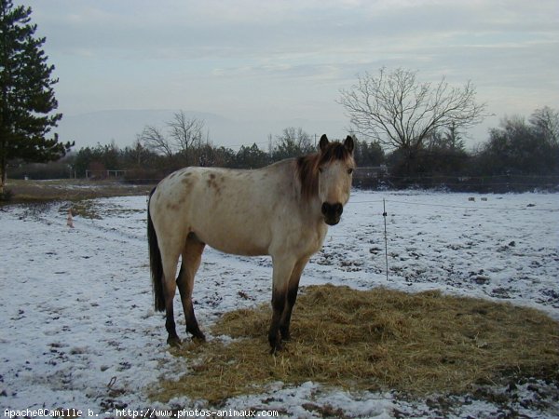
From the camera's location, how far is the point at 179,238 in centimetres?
476

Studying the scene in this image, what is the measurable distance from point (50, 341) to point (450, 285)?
5602mm

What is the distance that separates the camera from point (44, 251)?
10.0m

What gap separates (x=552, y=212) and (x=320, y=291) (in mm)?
10072

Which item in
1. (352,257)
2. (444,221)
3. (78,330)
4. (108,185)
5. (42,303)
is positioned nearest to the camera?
(78,330)

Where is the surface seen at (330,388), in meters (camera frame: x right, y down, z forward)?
(0.41, 1.45, 3.54)

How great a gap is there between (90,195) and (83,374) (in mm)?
24069

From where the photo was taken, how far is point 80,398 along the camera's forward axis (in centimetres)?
346

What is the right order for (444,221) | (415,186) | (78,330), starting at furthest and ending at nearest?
(415,186), (444,221), (78,330)

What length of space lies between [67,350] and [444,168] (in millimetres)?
26292

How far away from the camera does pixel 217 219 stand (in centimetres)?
462

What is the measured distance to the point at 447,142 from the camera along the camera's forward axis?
125 ft

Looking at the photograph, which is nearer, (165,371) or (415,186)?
(165,371)

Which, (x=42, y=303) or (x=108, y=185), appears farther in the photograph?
(x=108, y=185)

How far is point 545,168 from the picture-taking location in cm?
2467

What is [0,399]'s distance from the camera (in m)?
3.43

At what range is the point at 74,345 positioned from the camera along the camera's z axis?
4484mm

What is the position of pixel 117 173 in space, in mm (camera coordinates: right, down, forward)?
(-15657, -3474, 42594)

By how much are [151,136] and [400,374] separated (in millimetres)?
46784

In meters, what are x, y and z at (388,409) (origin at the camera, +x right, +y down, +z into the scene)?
(0.79, 1.46, 3.21)

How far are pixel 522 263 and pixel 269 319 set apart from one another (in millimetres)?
5070

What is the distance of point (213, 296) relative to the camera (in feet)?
20.9

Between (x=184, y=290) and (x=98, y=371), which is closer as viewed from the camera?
(x=98, y=371)
